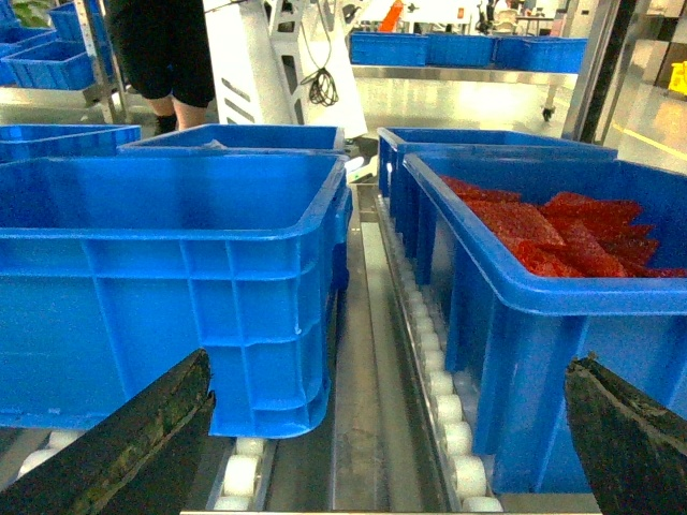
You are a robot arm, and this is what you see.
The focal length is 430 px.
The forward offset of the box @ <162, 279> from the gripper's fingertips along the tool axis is 15.1 centimetres.
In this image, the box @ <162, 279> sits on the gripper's left.
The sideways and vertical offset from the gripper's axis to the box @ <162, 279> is 13.0 centimetres left and 7.3 centimetres down.
